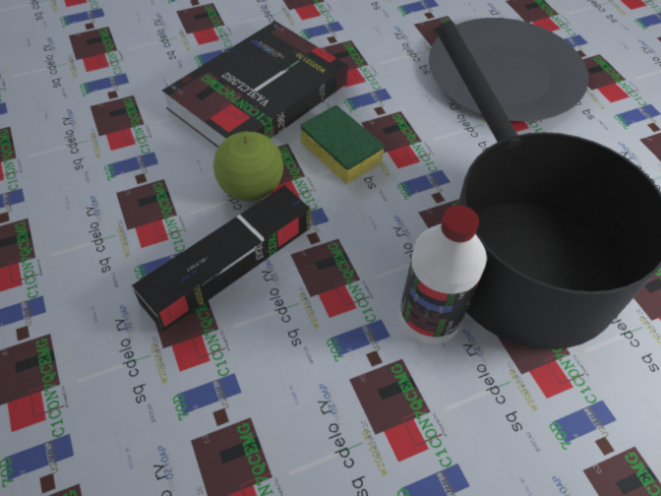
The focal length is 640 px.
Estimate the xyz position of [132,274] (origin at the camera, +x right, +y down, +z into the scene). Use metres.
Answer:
(-0.218, 0.029, 0.697)

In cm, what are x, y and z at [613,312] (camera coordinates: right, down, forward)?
(27.0, 6.2, 61.5)

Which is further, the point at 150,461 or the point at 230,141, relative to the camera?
the point at 230,141

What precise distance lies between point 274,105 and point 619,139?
0.450m

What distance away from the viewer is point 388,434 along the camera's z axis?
604 millimetres

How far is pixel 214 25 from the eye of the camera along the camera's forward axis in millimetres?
955

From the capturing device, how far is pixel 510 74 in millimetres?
902

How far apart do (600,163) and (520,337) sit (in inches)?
8.11

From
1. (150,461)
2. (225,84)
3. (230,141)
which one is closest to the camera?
(150,461)

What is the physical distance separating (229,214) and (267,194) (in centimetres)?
5.2

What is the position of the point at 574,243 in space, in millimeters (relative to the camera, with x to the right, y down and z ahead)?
(279, -5, 735)

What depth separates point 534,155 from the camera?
704 millimetres

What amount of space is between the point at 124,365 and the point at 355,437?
24.1cm

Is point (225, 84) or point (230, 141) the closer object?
point (230, 141)

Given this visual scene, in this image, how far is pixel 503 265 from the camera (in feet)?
1.909

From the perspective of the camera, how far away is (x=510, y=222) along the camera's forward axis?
0.749 meters

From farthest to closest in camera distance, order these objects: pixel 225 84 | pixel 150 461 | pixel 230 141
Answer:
pixel 225 84 → pixel 230 141 → pixel 150 461

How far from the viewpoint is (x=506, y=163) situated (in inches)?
27.75

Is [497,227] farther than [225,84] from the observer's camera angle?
No

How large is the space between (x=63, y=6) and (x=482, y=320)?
78.5 centimetres

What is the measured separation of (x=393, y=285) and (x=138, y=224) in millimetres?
303

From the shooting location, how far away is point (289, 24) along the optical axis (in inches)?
37.83

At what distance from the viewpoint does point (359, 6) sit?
991mm
